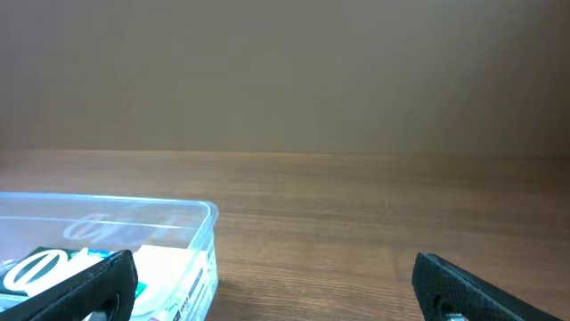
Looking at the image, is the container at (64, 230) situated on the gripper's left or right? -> Left
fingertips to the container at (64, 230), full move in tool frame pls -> 24.9 centimetres left, 13.7 centimetres down, 18.9 centimetres forward
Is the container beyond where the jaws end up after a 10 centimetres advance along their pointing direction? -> Yes
